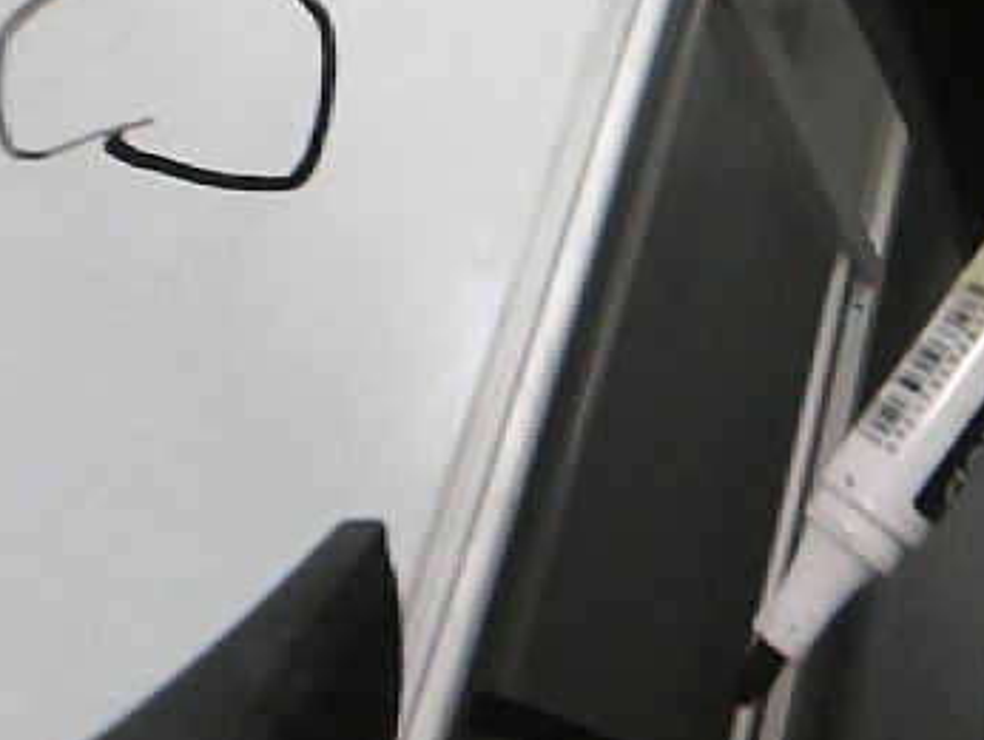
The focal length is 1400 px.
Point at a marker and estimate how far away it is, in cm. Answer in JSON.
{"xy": [962, 382], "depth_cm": 16.7}
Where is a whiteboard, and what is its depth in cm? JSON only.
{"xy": [95, 388], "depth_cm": 33.2}
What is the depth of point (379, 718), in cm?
10.7
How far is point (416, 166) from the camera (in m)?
0.379
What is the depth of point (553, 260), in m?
0.381
